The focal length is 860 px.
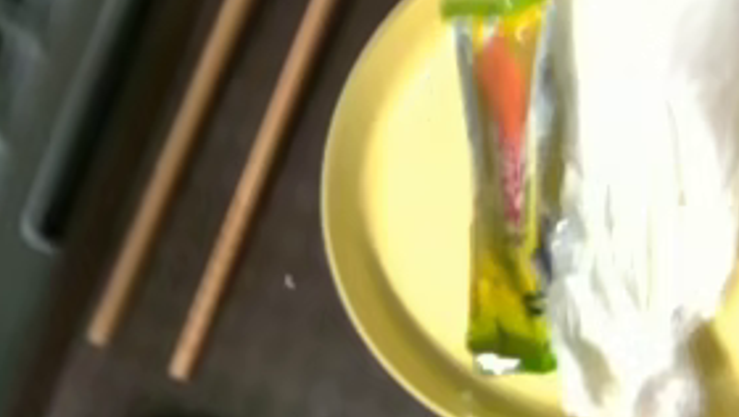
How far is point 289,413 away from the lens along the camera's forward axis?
1.025ft

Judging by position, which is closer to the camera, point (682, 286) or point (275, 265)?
point (682, 286)

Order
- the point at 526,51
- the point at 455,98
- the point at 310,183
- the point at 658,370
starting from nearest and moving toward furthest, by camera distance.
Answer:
the point at 658,370 < the point at 526,51 < the point at 455,98 < the point at 310,183

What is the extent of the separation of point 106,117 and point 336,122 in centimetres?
11.4

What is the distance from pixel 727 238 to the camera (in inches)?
10.01

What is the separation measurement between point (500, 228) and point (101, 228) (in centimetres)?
17.7

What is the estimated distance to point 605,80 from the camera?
270 millimetres

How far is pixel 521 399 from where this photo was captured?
0.28 meters

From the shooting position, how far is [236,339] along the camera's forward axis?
0.33 meters

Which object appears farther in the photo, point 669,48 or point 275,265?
point 275,265

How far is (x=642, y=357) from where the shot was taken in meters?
0.25

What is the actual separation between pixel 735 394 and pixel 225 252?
0.616ft

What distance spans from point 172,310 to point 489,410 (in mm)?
138

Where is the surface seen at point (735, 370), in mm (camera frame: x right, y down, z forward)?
(108, 48, 252)

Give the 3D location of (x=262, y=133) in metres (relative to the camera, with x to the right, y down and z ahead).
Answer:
(-0.042, -0.029, 0.338)

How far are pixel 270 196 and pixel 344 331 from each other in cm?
6.4

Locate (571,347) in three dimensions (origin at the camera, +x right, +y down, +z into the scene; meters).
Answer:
(0.060, 0.041, 0.254)

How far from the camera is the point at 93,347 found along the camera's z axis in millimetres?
355

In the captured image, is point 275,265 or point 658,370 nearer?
point 658,370

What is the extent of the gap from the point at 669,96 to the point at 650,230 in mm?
41

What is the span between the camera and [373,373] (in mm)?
304

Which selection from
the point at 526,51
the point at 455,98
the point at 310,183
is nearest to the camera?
the point at 526,51

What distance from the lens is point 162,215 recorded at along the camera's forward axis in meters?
0.36
